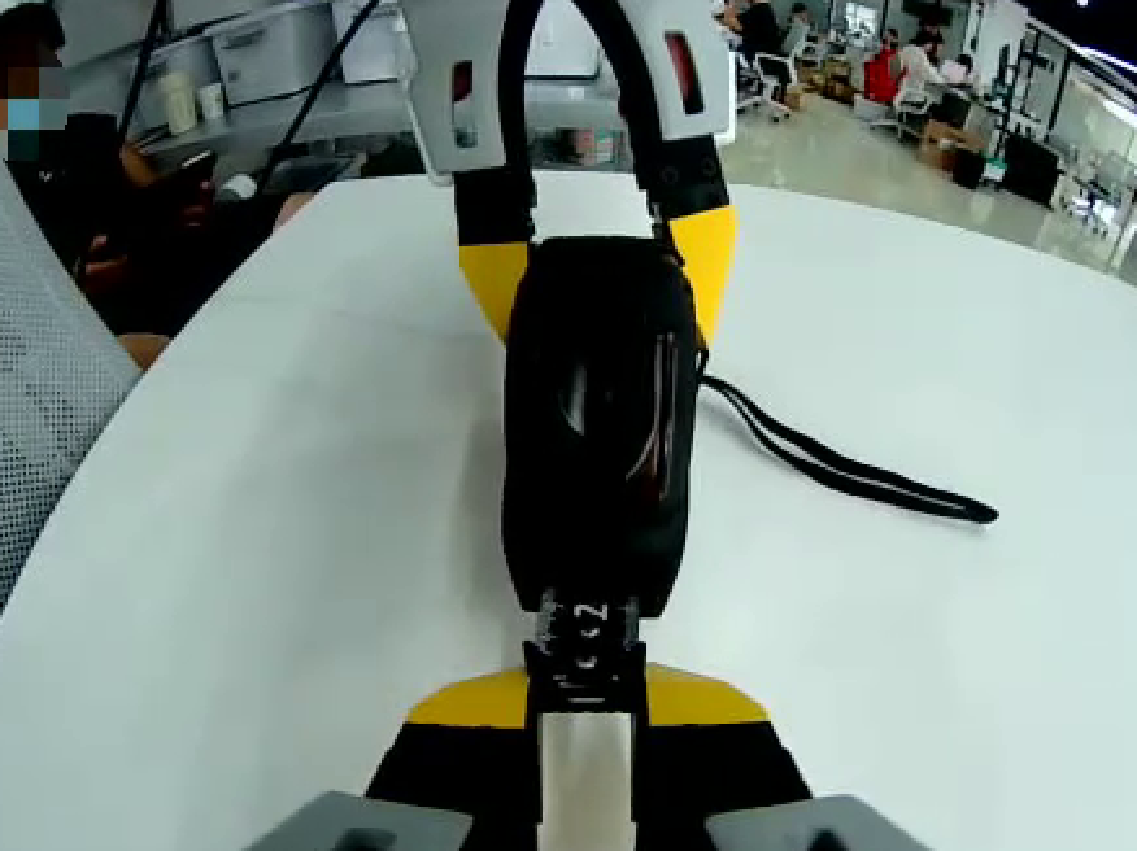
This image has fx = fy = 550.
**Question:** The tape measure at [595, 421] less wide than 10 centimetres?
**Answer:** yes

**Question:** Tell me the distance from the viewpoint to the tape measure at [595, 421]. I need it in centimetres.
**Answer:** 11.2 centimetres

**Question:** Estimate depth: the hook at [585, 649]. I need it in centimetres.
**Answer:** 10.8 centimetres

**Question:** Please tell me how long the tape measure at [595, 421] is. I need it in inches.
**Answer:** 3.4 inches

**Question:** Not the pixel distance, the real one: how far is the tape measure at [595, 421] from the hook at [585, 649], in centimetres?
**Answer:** 4.8 centimetres

